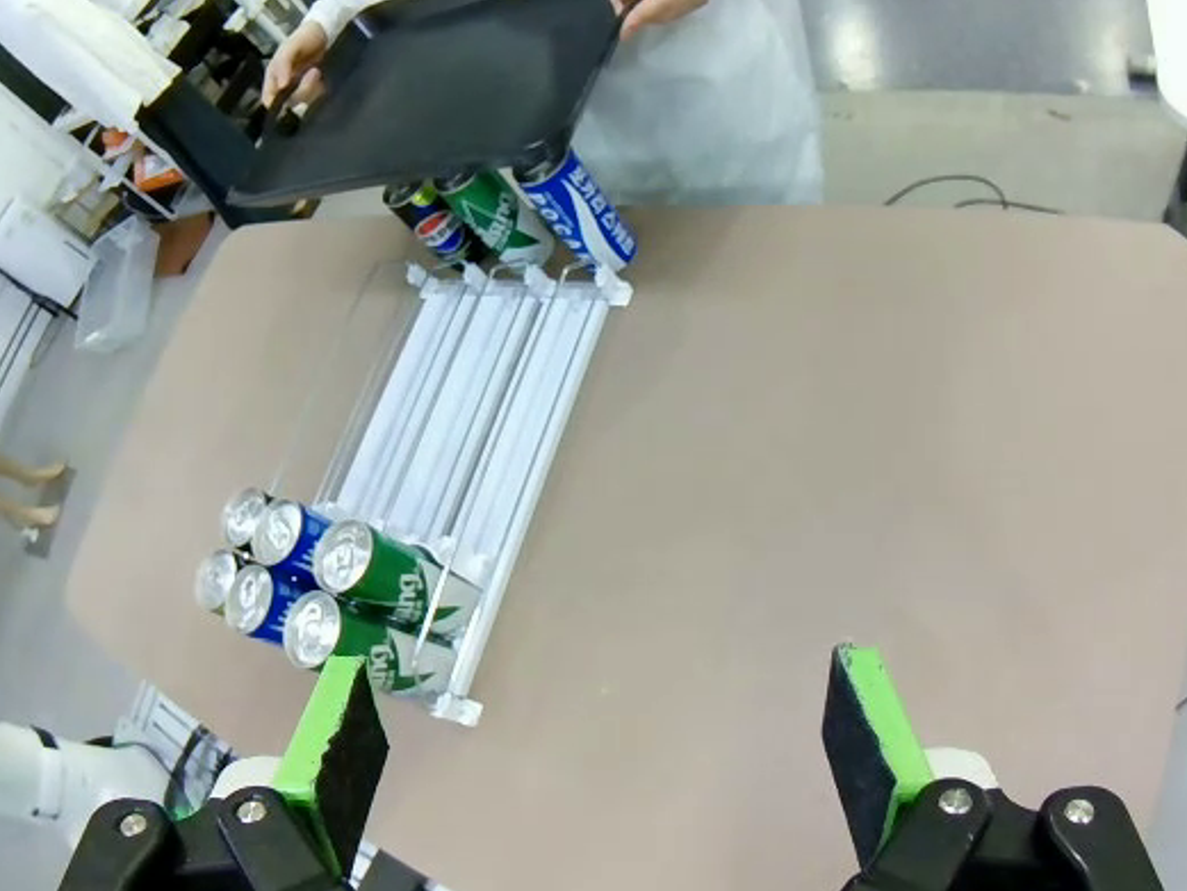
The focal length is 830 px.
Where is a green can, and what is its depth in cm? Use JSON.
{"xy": [383, 575], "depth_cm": 52.5}
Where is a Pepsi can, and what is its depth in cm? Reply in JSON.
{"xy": [415, 203], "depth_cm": 72.4}
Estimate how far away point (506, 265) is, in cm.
77.4
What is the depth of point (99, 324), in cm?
294.5
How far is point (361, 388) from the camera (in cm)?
80.5
